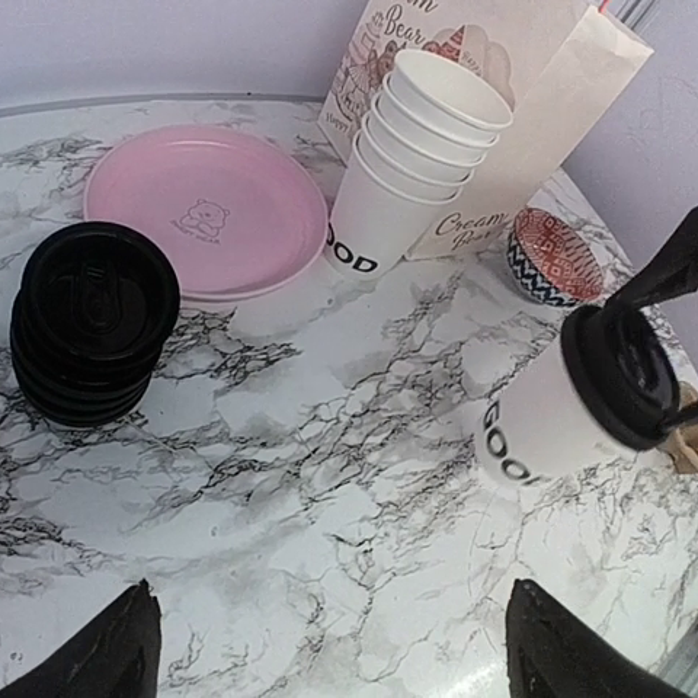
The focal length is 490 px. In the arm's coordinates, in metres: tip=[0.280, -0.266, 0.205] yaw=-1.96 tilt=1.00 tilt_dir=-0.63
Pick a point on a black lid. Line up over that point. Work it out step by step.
Black lid: pixel (620, 370)
Where the gripper would land: (216, 613)
Gap right in the image ≈ 0.163 m
Gap up in the image ≈ 0.100 m
Image right, in the arm's axes = (cos(yaw), sin(yaw)) = (cos(-1.96), sin(-1.96)) = (-0.379, -0.925)
Image up, in the arm's axes = (-sin(yaw), cos(yaw)) = (0.925, -0.379)
Move = gap right · image right + gap up · image up = 0.163 · (-0.379, -0.925) + 0.100 · (0.925, -0.379) = (0.031, -0.189) m
Target = tip + move = (0.280, -0.266) + (0.031, -0.189) = (0.311, -0.455) m
Length of the move = √(0.031² + (-0.189)²) = 0.192 m
Lined up to begin with (within 0.02 m)? 0.192 ≥ 0.02, so no
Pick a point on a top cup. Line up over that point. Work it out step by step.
Top cup: pixel (429, 98)
Where the gripper would land: (216, 613)
Gap right in the image ≈ 0.072 m
Gap up in the image ≈ 0.262 m
Image right, in the arm's axes = (cos(yaw), sin(yaw)) = (cos(-1.96), sin(-1.96)) = (-0.379, -0.925)
Image up, in the arm's axes = (-sin(yaw), cos(yaw)) = (0.925, -0.379)
Move = gap right · image right + gap up · image up = 0.072 · (-0.379, -0.925) + 0.262 · (0.925, -0.379) = (0.215, -0.166) m
Target = tip + move = (0.280, -0.266) + (0.215, -0.166) = (0.495, -0.432) m
Length of the move = √(0.215² + (-0.166)²) = 0.272 m
Lined up to begin with (within 0.02 m)? 0.272 ≥ 0.02, so no
